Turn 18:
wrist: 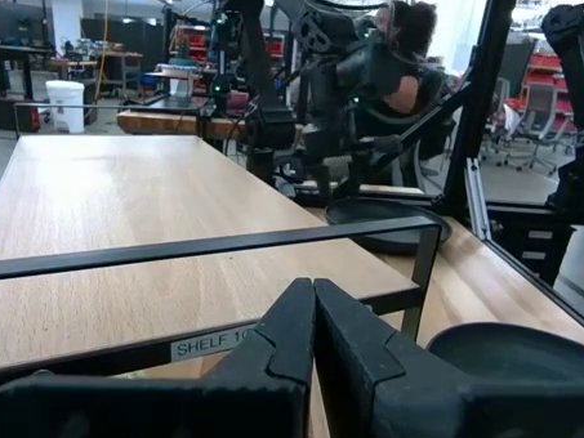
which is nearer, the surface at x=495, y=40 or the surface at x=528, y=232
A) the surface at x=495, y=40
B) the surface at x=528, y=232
A)
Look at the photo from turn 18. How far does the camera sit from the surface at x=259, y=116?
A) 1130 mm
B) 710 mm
B)
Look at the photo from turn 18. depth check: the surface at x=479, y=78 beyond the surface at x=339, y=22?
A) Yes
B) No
A)
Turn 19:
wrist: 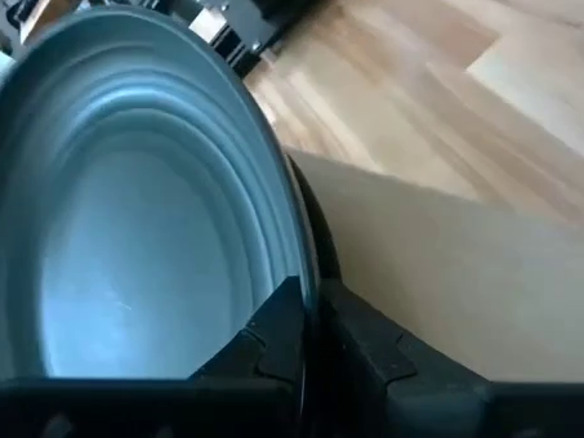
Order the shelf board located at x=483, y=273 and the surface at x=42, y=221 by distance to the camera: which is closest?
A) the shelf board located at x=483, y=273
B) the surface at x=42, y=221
B)
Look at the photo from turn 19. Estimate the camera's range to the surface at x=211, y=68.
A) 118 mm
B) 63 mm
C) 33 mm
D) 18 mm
A)
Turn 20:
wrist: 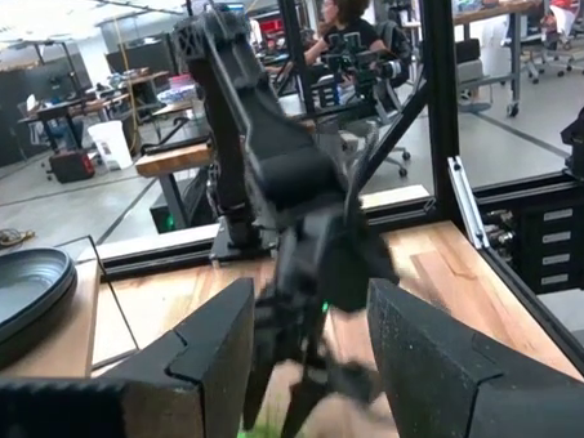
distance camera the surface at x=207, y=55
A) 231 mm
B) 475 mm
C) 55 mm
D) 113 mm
B)
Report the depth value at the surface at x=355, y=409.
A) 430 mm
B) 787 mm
A)
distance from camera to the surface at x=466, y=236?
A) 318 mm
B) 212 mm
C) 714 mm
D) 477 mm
C)
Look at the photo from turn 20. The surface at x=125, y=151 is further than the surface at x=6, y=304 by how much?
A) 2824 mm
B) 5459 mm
B)
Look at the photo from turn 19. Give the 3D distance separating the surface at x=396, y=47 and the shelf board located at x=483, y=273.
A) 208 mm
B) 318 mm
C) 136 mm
A)
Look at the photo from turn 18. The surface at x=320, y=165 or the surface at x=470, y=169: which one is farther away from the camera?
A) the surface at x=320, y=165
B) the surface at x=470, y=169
B)
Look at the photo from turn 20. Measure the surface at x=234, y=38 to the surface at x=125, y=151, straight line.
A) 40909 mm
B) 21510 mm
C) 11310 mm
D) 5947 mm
D)
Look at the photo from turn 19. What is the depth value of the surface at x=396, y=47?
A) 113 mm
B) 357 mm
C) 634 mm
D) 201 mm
B)
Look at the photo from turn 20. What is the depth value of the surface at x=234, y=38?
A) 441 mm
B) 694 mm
A)
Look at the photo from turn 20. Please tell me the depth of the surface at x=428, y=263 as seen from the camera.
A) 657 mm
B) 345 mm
A)
